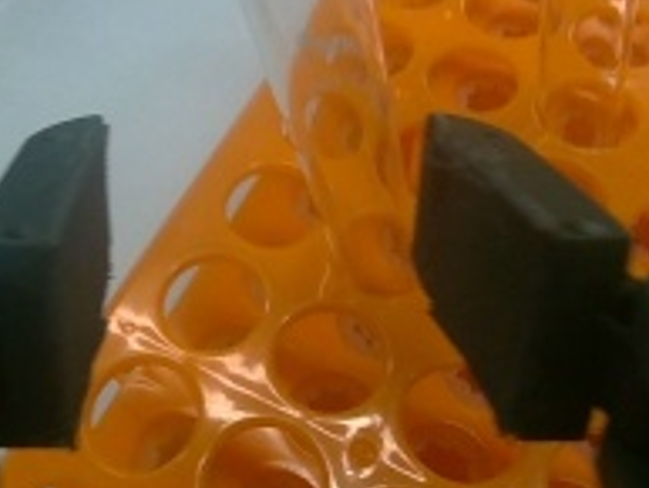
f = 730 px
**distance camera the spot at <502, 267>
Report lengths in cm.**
Approximately 8.1 cm.

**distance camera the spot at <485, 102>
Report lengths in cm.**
Approximately 15.2 cm.

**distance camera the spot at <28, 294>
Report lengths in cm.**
Approximately 6.9 cm.

